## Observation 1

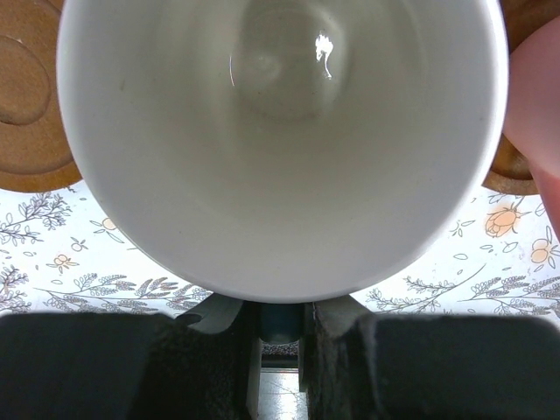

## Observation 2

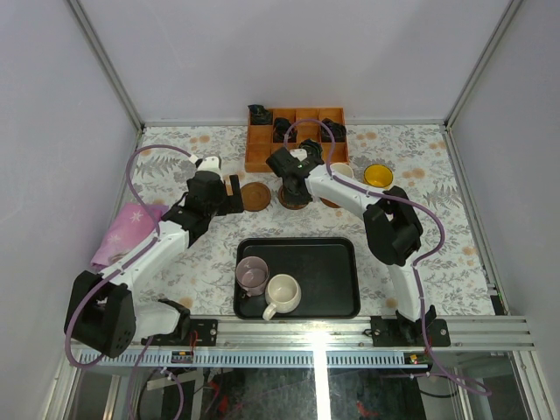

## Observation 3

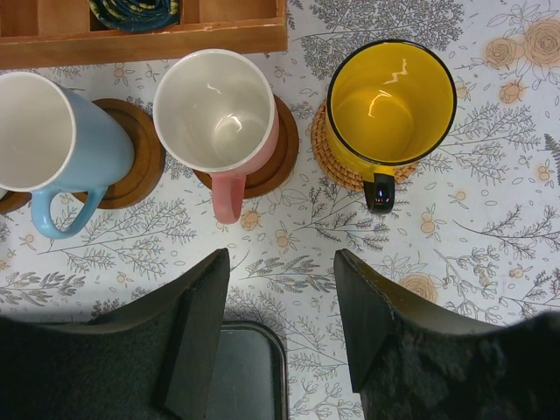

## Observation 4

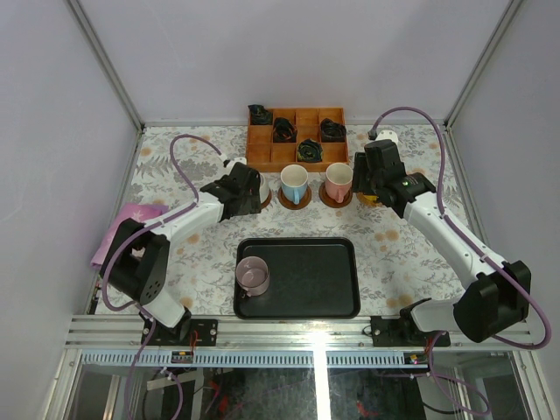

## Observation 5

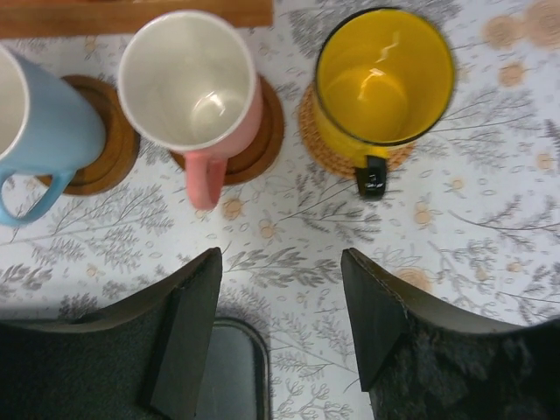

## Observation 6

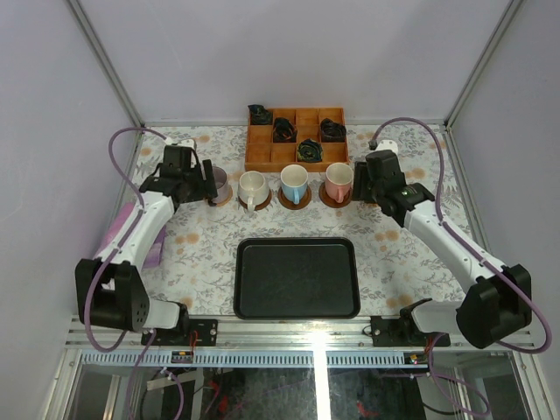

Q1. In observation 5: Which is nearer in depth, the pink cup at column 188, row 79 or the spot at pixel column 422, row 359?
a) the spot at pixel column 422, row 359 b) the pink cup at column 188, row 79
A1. a

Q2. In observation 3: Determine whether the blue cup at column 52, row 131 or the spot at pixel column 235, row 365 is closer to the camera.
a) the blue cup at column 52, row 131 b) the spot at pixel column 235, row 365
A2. a

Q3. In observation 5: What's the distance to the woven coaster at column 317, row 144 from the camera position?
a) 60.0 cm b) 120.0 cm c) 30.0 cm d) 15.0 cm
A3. c

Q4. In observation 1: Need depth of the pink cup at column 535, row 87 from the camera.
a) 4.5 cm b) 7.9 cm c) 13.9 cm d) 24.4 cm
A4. c

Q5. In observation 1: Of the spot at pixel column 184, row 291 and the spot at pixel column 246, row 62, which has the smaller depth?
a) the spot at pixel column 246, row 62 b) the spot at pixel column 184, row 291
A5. a

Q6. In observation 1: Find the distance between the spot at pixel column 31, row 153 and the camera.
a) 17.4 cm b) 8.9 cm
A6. a

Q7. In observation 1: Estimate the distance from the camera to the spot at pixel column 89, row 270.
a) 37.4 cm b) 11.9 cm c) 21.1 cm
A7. c

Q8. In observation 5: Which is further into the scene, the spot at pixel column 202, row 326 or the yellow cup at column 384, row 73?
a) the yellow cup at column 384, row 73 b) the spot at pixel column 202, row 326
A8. a

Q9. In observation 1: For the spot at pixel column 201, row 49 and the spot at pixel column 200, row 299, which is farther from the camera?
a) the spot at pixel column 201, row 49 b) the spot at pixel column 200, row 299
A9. b

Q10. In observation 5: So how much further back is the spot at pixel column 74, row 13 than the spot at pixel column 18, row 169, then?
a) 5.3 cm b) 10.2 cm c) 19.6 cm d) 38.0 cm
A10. a

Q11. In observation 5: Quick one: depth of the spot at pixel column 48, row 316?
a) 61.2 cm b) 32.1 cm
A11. b

